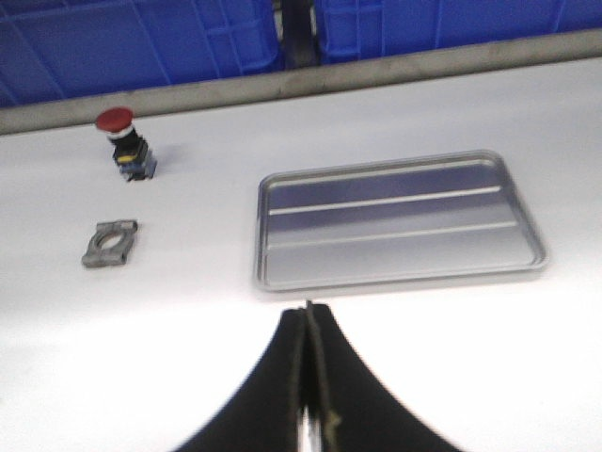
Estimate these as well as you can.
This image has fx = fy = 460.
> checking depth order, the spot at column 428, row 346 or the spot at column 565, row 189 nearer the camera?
That would be the spot at column 428, row 346.
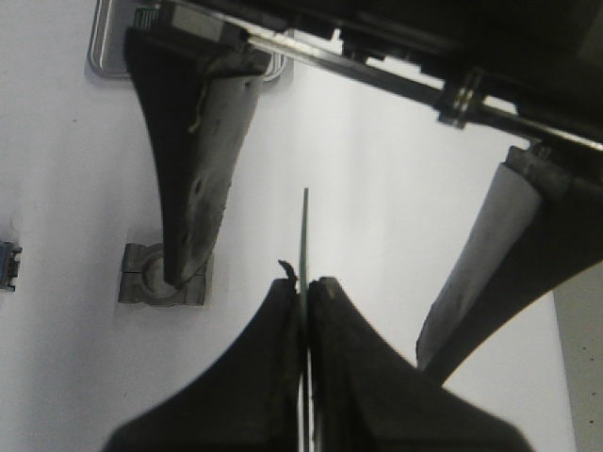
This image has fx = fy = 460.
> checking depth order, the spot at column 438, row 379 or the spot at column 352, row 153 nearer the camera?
That would be the spot at column 438, row 379.
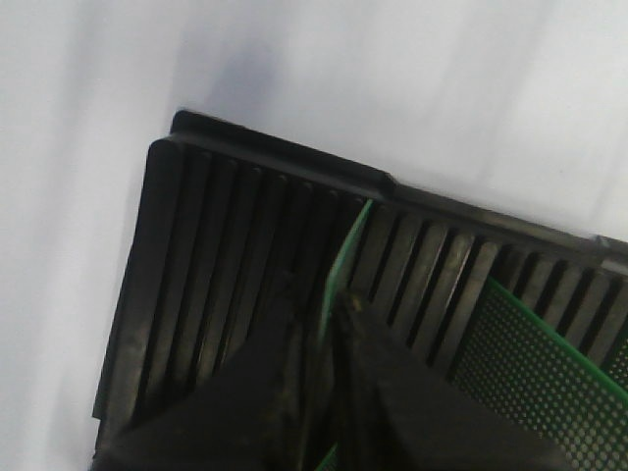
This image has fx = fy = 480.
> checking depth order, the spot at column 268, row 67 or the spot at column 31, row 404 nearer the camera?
That would be the spot at column 268, row 67.
